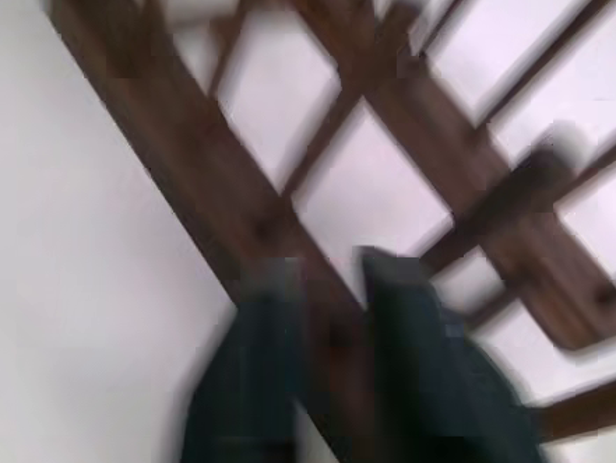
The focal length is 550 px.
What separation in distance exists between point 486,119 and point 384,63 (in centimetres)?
11.6

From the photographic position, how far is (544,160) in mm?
88

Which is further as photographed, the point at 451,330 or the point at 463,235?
the point at 463,235

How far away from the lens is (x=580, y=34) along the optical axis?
0.172m

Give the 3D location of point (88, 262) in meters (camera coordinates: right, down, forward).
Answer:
(-0.060, 0.008, 0.145)

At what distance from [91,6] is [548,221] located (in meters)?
0.167

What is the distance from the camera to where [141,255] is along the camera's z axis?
0.503ft

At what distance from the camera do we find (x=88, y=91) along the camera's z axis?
0.173m

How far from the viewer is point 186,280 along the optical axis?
0.509 ft

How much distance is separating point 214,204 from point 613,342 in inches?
5.07

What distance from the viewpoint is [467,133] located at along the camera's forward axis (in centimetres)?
21.3

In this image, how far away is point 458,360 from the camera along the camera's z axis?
7.0 cm

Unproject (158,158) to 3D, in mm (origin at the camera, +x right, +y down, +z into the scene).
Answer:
(-44, -22, 161)

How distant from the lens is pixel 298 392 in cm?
6.8

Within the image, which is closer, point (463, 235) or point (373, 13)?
point (463, 235)

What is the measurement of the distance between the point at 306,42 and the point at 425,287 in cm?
16.8

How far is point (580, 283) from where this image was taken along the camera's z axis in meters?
0.175

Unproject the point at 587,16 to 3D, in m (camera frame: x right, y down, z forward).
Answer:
(0.083, -0.064, 0.166)

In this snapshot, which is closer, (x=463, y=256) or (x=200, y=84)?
(x=463, y=256)

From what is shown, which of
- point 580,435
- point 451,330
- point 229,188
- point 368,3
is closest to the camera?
point 451,330

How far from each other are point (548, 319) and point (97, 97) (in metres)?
0.164

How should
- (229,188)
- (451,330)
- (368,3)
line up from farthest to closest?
(368,3), (229,188), (451,330)
